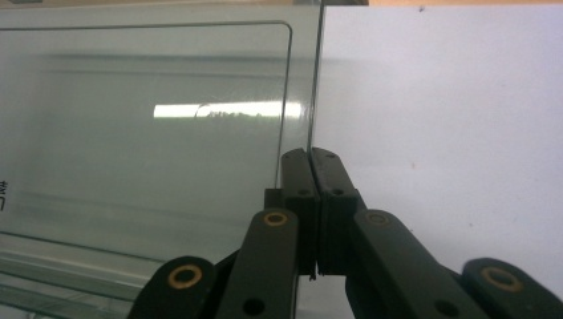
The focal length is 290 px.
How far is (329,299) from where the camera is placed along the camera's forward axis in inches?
5.29

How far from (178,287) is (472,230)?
0.430 feet

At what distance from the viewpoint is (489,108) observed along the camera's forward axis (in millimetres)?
139

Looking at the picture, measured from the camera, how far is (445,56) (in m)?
0.148

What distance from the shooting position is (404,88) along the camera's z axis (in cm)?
14.9

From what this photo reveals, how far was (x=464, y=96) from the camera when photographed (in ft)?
0.469

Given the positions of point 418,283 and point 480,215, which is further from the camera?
point 480,215

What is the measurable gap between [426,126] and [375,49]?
0.050 m

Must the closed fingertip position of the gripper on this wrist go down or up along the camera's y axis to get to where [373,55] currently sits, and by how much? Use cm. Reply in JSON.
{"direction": "up", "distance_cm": 6.5}

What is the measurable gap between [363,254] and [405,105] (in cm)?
10.6

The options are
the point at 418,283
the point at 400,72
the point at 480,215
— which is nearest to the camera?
the point at 418,283

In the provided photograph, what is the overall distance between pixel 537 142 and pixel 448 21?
0.075 m

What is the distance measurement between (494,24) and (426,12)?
33 mm

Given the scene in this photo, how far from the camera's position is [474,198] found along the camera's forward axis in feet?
0.435

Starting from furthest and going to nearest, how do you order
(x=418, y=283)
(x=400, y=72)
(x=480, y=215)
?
(x=400, y=72)
(x=480, y=215)
(x=418, y=283)

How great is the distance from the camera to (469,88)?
0.143 m

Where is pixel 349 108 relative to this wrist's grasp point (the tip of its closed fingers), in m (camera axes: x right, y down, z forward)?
(0.028, -0.036, 0.040)

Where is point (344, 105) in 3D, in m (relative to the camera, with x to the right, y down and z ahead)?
(0.034, -0.029, 0.153)

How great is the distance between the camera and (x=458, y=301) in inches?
1.89

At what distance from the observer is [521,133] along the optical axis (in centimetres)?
13.5

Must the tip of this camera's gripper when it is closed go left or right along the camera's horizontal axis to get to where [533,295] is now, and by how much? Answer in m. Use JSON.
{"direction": "right", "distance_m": 0.037}

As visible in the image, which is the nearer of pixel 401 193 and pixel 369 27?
pixel 401 193

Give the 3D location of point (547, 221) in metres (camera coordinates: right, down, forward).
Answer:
(0.117, 0.027, 0.126)

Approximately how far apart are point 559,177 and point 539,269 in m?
0.042

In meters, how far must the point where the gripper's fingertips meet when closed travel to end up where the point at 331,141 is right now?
0.045

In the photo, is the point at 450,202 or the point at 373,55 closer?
the point at 450,202

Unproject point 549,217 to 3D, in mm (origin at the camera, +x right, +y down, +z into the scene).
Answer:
(118, 25, 126)
